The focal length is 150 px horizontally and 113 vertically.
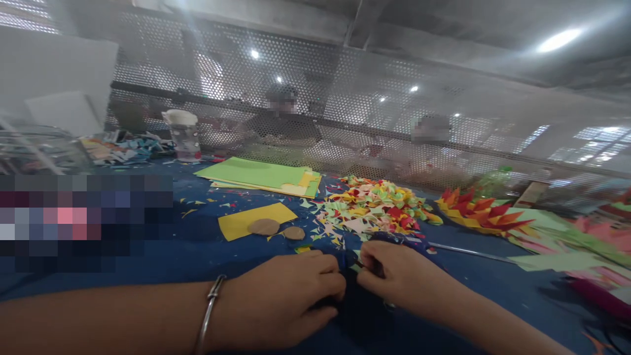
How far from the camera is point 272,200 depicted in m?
0.394

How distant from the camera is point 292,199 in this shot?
0.414 m

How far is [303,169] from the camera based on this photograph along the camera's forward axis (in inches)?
24.26

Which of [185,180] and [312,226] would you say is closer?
[312,226]

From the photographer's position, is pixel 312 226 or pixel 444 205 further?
pixel 444 205

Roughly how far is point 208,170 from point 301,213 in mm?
348

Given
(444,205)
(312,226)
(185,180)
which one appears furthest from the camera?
(444,205)

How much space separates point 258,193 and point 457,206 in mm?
676

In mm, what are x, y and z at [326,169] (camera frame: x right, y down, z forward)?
(53, -48, 686)

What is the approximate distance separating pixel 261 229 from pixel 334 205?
190mm

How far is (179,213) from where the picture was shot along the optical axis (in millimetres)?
300

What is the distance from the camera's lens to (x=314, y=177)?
0.573 metres

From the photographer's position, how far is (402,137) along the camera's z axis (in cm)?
143.4

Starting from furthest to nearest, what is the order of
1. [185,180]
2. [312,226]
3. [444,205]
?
[444,205]
[185,180]
[312,226]

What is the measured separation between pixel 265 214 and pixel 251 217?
0.028m

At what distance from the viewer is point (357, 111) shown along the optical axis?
135.9cm

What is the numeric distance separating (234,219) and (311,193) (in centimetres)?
21.7

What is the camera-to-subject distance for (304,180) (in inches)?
21.03

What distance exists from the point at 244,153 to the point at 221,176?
0.262m

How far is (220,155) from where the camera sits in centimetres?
64.3

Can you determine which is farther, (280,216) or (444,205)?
(444,205)

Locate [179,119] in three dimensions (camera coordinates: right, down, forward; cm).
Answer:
(-40.0, -23.0, 46.1)

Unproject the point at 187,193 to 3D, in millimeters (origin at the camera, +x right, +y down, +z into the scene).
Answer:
(-295, 46, 360)
